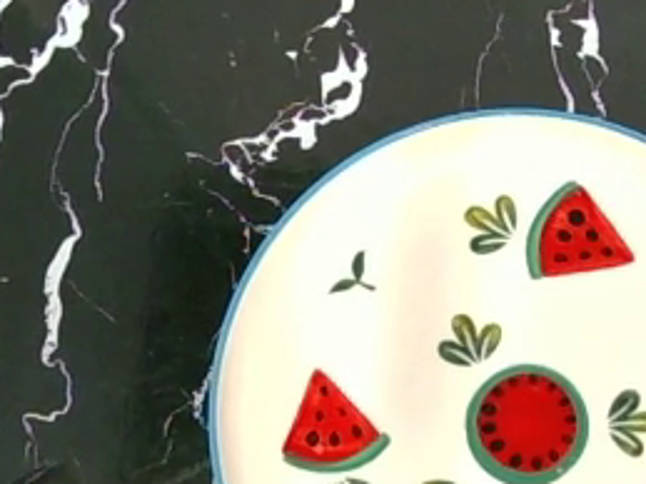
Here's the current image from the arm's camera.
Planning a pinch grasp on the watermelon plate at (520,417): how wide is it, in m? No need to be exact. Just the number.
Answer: 0.04
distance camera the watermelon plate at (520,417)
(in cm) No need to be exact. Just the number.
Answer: 33
